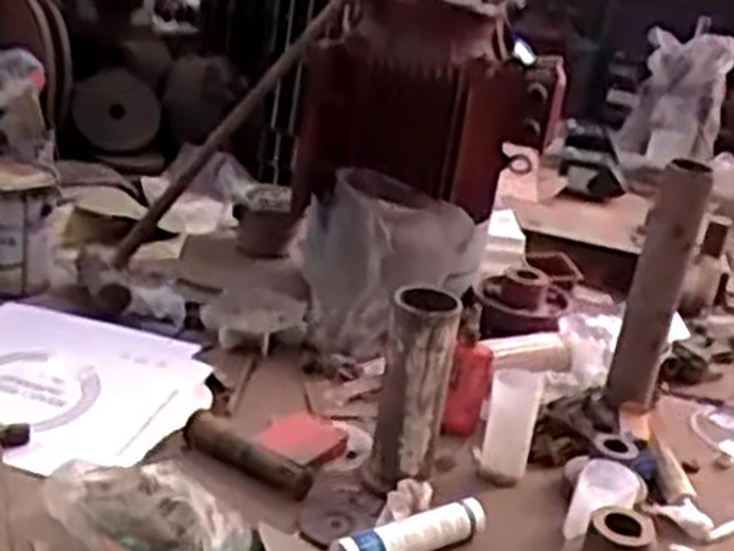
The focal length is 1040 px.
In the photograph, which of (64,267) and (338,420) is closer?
(338,420)

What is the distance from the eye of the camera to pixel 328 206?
2187mm

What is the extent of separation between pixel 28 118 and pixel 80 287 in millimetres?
745

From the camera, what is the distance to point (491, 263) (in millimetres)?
2576

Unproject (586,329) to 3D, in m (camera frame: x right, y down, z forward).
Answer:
(0.414, 0.102, 1.975)

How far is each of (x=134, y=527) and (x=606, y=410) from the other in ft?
2.885

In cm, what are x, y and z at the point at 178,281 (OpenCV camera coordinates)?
(-43.6, 1.5, 240.3)

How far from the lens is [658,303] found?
69.12 inches

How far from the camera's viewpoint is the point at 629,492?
1459 millimetres

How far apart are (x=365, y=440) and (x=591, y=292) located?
110.9cm

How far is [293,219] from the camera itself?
2.686 m

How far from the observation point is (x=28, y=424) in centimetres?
161.8

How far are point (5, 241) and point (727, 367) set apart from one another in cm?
154.6

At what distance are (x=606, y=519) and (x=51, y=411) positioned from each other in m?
0.899

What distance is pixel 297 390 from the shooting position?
1.820 metres

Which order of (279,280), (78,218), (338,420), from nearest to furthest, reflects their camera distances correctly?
(338,420)
(279,280)
(78,218)

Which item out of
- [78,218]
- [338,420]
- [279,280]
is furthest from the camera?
[78,218]

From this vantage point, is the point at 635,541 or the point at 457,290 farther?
the point at 457,290

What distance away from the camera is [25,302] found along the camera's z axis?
86.63 inches

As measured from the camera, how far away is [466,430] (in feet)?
6.030

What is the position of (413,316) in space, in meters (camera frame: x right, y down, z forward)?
(0.067, 0.060, 1.517)

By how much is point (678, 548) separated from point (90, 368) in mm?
996

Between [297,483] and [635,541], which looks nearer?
[635,541]
